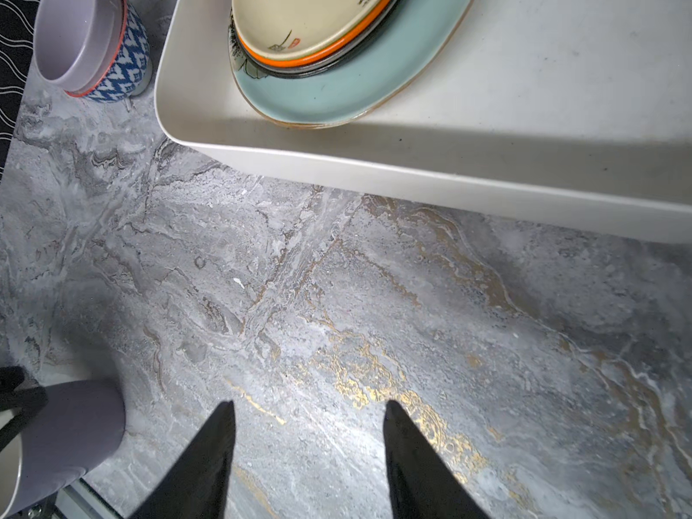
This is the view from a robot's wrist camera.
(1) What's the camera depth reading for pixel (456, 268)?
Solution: 8.0 in
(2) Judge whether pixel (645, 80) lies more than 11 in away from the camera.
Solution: no
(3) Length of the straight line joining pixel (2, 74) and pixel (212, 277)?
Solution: 23.5 in
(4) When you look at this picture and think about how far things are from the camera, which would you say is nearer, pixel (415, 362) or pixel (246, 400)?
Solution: pixel (415, 362)
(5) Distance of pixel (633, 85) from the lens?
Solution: 7.3 in
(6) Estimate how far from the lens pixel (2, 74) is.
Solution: 16.7 in
